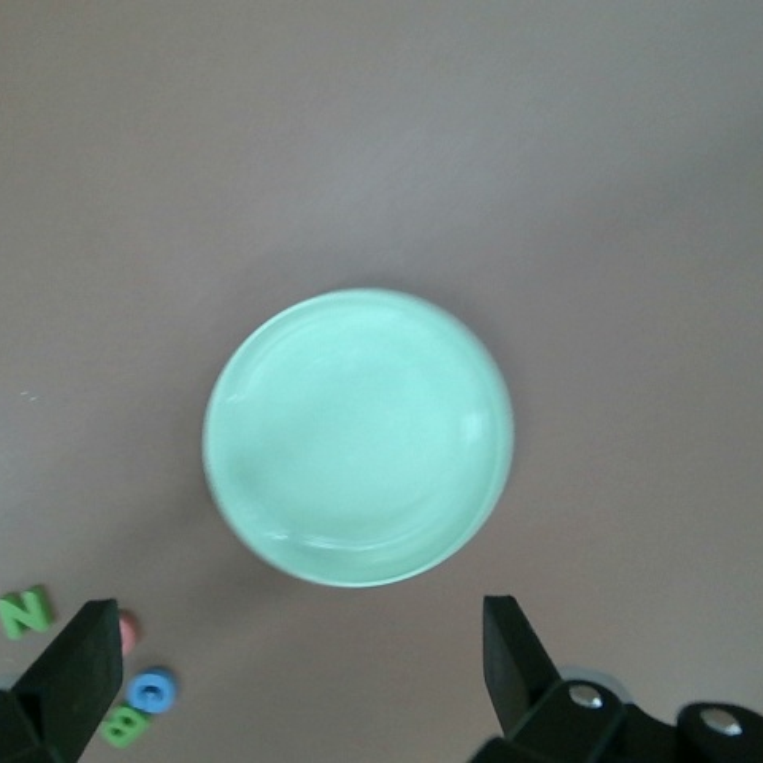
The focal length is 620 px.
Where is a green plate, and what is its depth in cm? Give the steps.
Position in the image: (358, 420)
Edge pixels: (204, 437), (512, 437)
Size in pixels = 512 - 204 = 308 px
Physical size: about 20.0 cm
Distance from the camera = focal length * physical size / size in pixels = 620 * 20.0 / 308 = 40.3 cm
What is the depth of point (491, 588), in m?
0.446
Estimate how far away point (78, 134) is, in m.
0.390
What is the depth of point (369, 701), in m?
0.457
